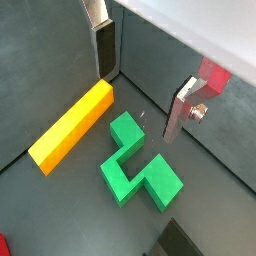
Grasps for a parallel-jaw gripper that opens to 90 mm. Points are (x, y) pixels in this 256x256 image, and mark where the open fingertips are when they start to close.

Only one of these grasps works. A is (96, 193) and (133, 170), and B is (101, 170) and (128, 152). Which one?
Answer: A

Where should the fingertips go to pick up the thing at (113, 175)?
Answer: [[105, 194], [127, 173]]

